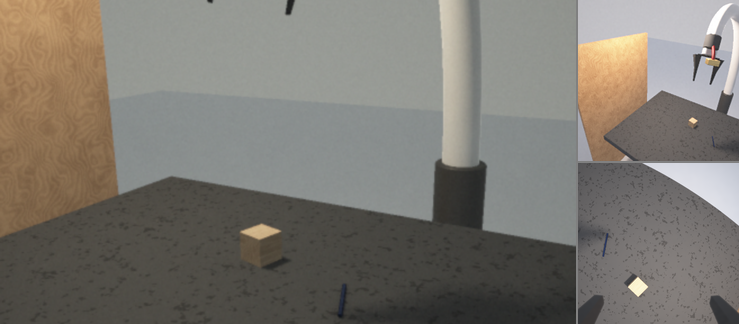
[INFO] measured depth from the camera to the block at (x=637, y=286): 34 cm.
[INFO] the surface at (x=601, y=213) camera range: 39 cm.
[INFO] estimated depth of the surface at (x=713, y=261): 43 cm.
